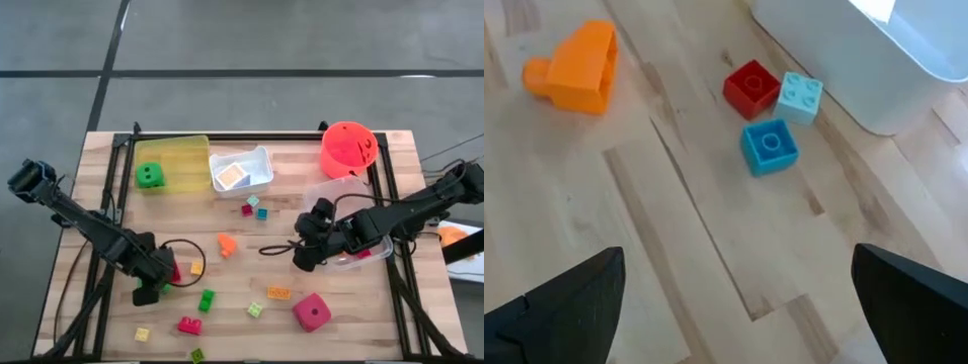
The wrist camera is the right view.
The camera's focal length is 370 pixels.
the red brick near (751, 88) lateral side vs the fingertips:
right
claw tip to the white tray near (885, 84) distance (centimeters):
21
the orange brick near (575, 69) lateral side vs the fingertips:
left
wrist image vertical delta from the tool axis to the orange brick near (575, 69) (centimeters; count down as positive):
-5
